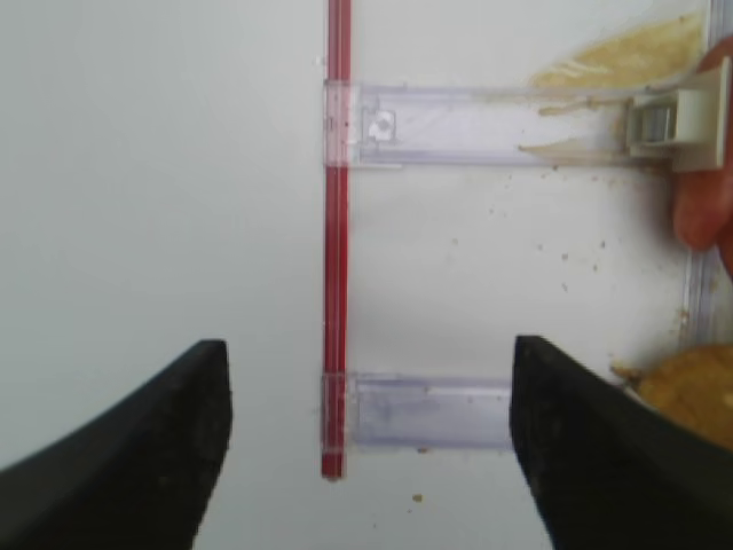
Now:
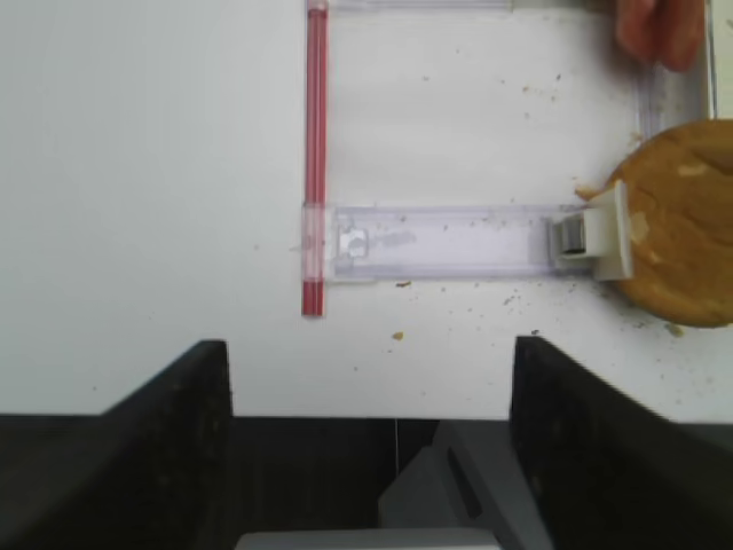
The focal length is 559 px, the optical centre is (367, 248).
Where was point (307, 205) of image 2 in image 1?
[327, 374]
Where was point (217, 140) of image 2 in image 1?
[233, 301]
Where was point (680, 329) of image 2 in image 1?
hidden
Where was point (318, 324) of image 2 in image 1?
[338, 485]
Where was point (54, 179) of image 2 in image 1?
[72, 336]
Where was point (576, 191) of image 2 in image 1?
[612, 369]
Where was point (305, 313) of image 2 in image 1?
[324, 473]
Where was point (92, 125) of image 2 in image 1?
[104, 282]
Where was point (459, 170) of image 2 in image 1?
[487, 340]
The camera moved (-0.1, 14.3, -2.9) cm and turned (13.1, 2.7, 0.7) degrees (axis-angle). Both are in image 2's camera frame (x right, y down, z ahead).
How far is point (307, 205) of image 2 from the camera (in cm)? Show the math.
Match in image 1: (327, 374)
Lens distortion: small
With the camera's turn undone = (327, 374) rotated by (-13.1, -2.7, -0.7) degrees = (298, 520)
Disparity in y = 520 − 205 = 315 px
Pixels from centre = 520 − 248 = 272 px
Depth = (focal length × move down − pixels from centre × move ahead) ÷ disparity = (559 × 14.3 − 272 × (-2.9)) ÷ 315 = (7993.7 − (-788.8)) ÷ 315 = 8782.5 ÷ 315 = 27.9 cm
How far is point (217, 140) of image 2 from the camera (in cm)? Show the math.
Match in image 1: (233, 301)
Lens distortion: small
With the camera's turn undone = (233, 301) rotated by (-13.1, -2.7, -0.7) degrees = (199, 439)
Disparity in y = 439 − 140 = 299 px
Pixels from centre = 439 − 248 = 191 px
Depth = (focal length × move down − pixels from centre × move ahead) ÷ disparity = (559 × 14.3 − 191 × (-2.9)) ÷ 299 = (7993.7 − (-553.9)) ÷ 299 = 8547.6 ÷ 299 = 28.6 cm
